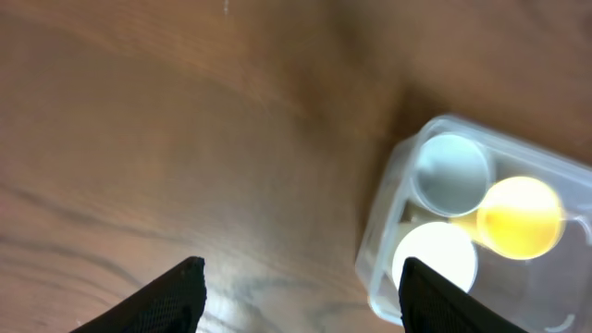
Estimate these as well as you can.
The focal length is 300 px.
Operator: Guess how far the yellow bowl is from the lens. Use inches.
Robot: 11.3 inches.
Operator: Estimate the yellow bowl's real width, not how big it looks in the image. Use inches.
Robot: Looks like 3.3 inches.
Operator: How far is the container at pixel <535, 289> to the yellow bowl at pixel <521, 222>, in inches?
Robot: Around 5.8 inches, point to point.
